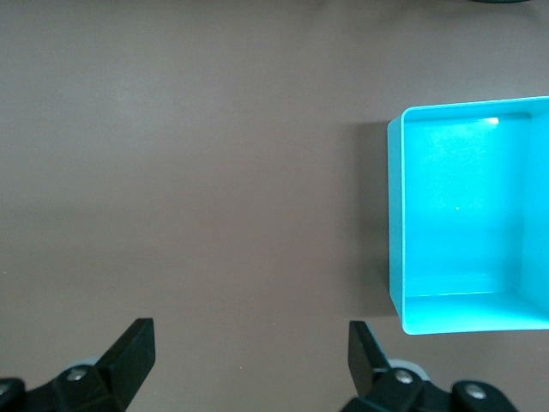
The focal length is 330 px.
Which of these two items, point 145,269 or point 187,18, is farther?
point 145,269

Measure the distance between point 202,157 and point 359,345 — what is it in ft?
1.54

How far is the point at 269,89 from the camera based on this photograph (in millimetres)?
526

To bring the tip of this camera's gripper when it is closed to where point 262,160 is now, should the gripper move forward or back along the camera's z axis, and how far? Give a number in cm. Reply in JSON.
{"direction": "forward", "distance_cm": 38.2}

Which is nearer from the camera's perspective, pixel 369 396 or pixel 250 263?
pixel 369 396

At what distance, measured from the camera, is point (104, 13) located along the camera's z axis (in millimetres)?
519

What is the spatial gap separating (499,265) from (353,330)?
0.54 meters

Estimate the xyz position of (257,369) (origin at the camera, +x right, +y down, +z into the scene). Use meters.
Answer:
(-0.035, 0.300, 0.612)

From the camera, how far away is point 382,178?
1.775 feet

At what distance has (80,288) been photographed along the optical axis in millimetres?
602

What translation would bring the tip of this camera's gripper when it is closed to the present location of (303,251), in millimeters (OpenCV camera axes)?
(56, 16, 405)

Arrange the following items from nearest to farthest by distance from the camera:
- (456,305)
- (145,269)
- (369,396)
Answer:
(369,396)
(456,305)
(145,269)

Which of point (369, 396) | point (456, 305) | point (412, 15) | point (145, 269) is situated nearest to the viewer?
point (369, 396)

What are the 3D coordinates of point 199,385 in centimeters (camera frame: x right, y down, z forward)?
(-14.6, 33.8, 62.4)

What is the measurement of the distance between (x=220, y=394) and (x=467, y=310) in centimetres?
46.2

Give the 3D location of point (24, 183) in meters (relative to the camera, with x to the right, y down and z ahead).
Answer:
(-0.440, -0.042, 0.573)

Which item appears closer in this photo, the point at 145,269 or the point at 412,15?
the point at 412,15

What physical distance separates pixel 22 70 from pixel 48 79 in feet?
0.14

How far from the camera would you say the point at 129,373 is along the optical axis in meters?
0.12

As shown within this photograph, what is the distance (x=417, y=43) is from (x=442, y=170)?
0.20 meters

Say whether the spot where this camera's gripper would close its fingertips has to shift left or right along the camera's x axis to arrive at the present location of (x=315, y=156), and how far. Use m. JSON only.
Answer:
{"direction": "right", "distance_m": 0.074}

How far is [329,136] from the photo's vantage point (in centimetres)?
53.4

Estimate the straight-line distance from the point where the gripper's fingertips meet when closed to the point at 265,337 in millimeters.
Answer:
471

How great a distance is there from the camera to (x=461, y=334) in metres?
0.58

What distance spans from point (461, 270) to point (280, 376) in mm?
372

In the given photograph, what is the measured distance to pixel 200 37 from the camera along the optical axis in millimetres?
518

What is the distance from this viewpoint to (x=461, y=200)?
21.18 inches
